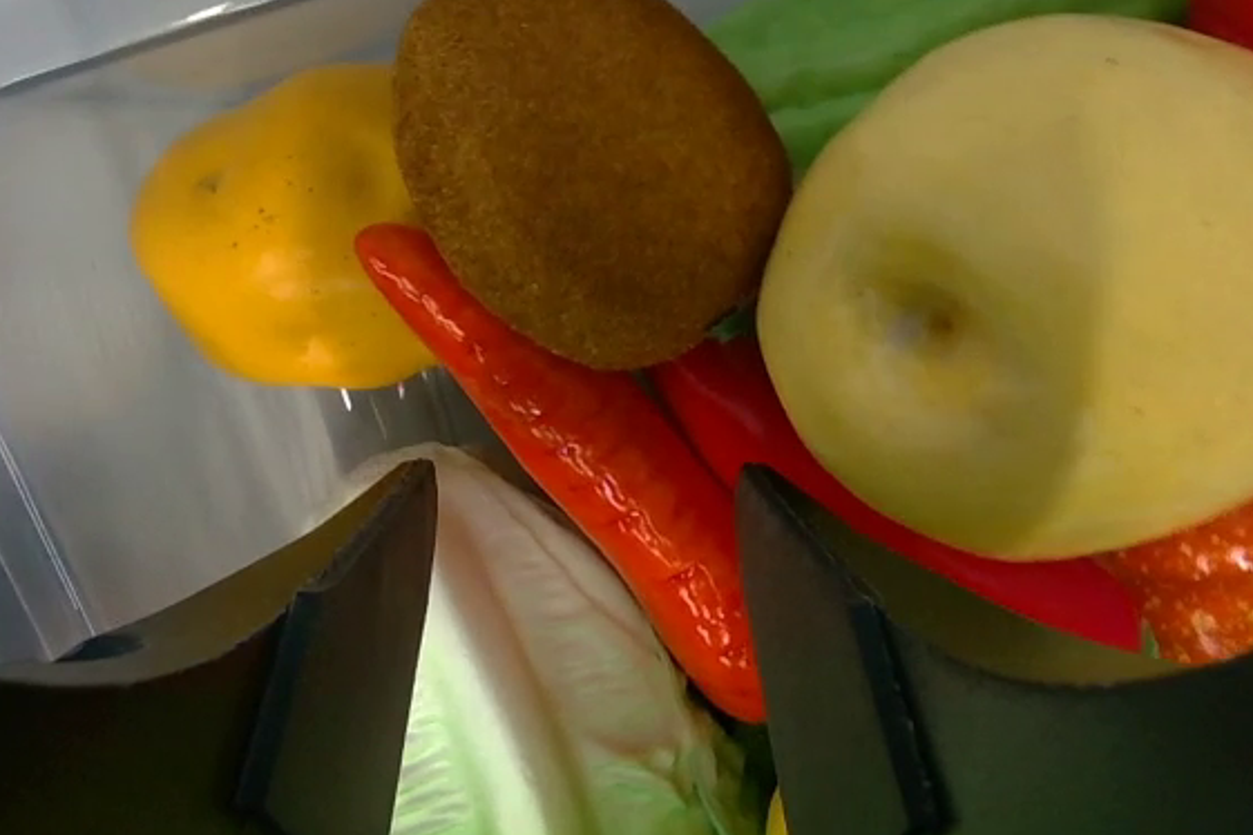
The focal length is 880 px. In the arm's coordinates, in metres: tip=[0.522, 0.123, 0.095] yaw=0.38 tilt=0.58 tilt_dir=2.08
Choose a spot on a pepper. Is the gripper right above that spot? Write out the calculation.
Pepper: at (579, 427)
Where the gripper would land: (587, 451)
Offset right in the image ≈ -0.001 m
Offset up in the image ≈ 0.005 m
Image right, in the arm's axes = (cos(yaw), sin(yaw)) = (cos(0.38), sin(0.38)) = (0.929, 0.371)
Image up, in the arm's axes = (-sin(yaw), cos(yaw)) = (-0.371, 0.929)
Move = offset right · image right + offset up · image up = -0.001 · (0.929, 0.371) + 0.005 · (-0.371, 0.929) = (-0.003, 0.004) m
New position = tip + move = (0.522, 0.123) + (-0.003, 0.004) = (0.519, 0.127) m
Distance to move = √((-0.003)² + 0.004²) = 0.005 m
Lined up (within 0.02 m)? 0.005 < 0.02, so yes
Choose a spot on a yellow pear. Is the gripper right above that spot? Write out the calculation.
Yellow pear: at (1026, 311)
Where the gripper would land: (587, 451)
Offset right in the image ≈ 0.056 m
Offset up in the image ≈ 0.038 m
Image right, in the arm's axes = (cos(yaw), sin(yaw)) = (cos(0.38), sin(0.38)) = (0.929, 0.371)
Image up, in the arm's axes = (-sin(yaw), cos(yaw)) = (-0.371, 0.929)
Move = offset right · image right + offset up · image up = 0.056 · (0.929, 0.371) + 0.038 · (-0.371, 0.929) = (0.038, 0.056) m
New position = tip + move = (0.522, 0.123) + (0.038, 0.056) = (0.560, 0.179) m
Distance to move = √(0.038² + 0.056²) = 0.068 m
Lined up (within 0.02 m)? 0.068 ≥ 0.02, so no
